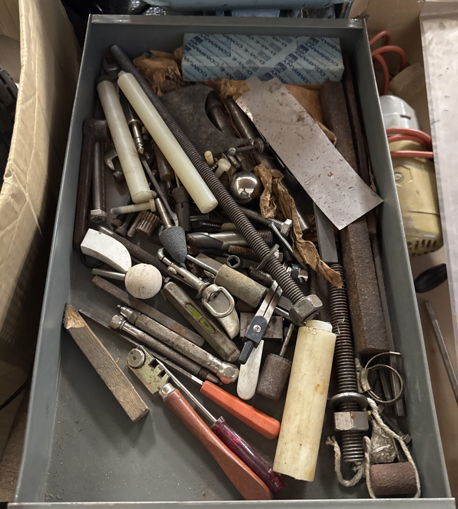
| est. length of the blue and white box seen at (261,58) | 14.4 centimetres |
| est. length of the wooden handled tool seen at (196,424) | 14.1 centimetres |
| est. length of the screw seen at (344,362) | 14.9 centimetres |
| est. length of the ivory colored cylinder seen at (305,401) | 11.2 centimetres |
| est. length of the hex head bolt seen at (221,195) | 26.9 centimetres |
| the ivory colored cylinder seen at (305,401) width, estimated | 2.7 centimetres |
